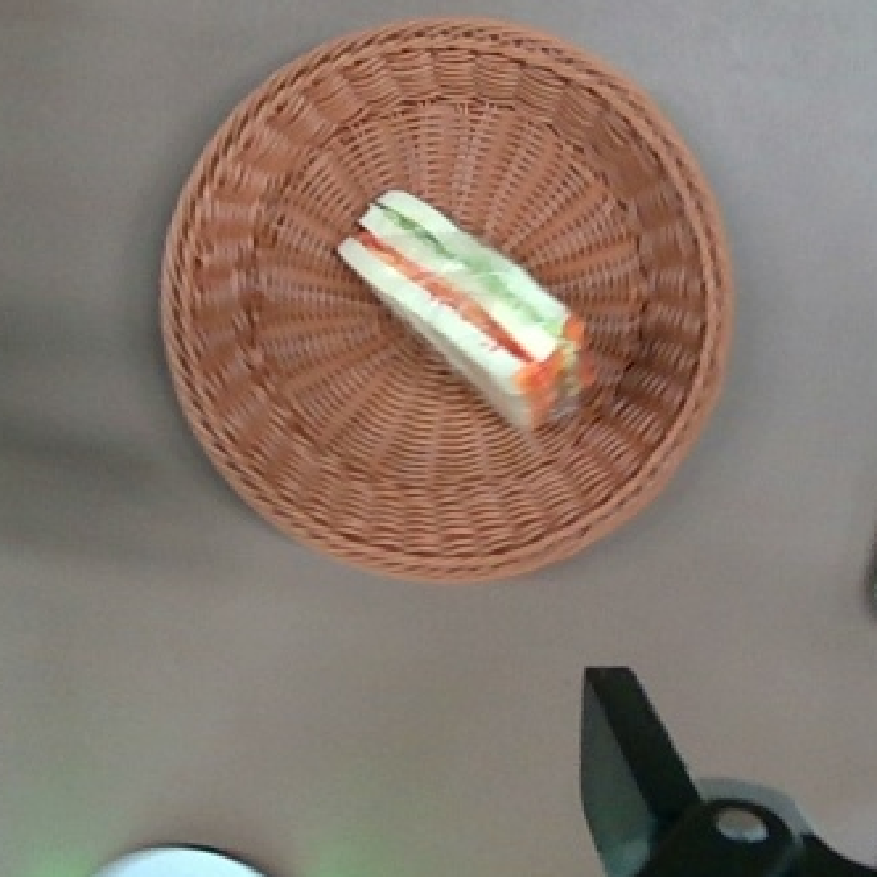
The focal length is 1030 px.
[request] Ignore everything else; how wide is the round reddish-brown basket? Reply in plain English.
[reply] Probably around 29.5 centimeters.
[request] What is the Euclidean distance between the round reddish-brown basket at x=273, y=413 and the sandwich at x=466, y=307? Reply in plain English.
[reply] 15.2 centimeters or so.
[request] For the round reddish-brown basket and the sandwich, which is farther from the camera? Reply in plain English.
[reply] The more distant is the round reddish-brown basket.
